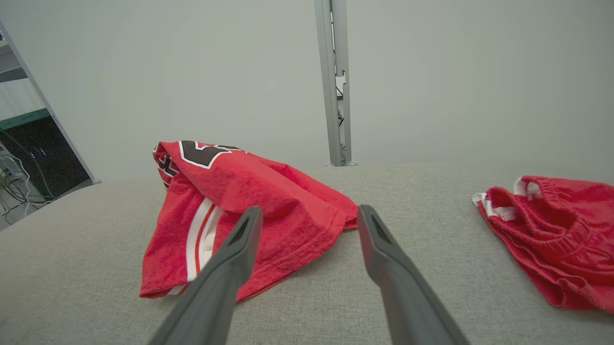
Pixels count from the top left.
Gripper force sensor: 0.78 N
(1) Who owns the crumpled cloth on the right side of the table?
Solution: I can't tell who owns it from the photo.
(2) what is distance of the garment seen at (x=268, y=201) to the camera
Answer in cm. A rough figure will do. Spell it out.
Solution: Twenty-one centimetres
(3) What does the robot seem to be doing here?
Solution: It seems to be handling pieces of clothing on a table, perhaps to fold or sort them.
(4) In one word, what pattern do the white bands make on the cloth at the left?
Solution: Stripes
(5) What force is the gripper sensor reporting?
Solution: The gripper force sensor reports 0.78 N.
